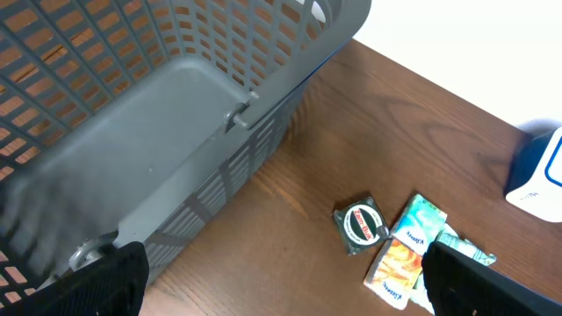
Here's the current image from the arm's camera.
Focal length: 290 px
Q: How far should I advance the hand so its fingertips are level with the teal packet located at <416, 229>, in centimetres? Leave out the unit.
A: 24.2
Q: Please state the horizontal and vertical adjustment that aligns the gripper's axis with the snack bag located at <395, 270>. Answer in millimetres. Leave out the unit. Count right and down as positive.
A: +149, +226
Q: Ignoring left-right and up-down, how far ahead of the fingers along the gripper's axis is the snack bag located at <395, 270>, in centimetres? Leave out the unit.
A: 20.1
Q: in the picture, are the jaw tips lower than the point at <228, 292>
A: No.
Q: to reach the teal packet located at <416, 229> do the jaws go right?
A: Yes.
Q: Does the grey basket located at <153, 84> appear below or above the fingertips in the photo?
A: Above.
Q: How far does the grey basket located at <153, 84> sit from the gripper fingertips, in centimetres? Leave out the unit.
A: 43.7
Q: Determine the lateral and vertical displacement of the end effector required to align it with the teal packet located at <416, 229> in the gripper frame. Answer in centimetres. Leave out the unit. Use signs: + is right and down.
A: +18.7, +19.2
